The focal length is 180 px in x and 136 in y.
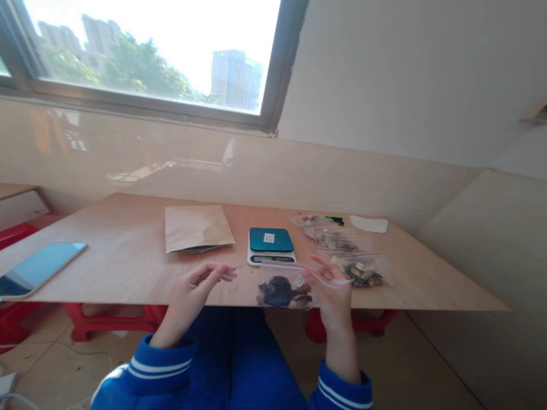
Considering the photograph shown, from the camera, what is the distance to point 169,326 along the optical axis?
223mm

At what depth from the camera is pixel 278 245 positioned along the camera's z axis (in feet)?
1.755

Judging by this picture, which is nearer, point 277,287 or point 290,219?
point 277,287

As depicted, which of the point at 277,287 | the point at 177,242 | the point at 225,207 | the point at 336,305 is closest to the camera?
the point at 336,305

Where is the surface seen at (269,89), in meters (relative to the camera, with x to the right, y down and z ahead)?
(-0.012, -0.471, 0.561)

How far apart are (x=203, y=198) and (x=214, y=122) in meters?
0.357

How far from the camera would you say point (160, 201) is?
641mm

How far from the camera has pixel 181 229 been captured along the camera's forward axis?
1.641 feet

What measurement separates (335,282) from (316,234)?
331 mm

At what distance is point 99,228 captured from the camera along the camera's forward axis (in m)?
0.494

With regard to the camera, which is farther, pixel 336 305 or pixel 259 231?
pixel 259 231

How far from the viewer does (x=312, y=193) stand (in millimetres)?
776

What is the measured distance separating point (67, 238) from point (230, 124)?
636 mm

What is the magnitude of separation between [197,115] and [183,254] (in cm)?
58.3

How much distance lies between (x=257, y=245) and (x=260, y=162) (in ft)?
1.911

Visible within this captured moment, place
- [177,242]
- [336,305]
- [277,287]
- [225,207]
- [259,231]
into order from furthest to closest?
[225,207], [259,231], [177,242], [277,287], [336,305]

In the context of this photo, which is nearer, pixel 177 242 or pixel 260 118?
pixel 177 242

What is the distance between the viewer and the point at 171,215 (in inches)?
21.57

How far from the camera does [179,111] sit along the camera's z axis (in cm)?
58.9

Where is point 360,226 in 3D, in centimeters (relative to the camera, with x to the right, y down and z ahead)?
(36.3, 12.3, 77.5)

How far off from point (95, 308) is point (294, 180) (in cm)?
117.5

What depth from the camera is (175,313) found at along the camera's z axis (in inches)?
9.07

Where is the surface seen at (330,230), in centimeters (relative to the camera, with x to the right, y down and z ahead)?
(18.8, 11.5, 61.6)
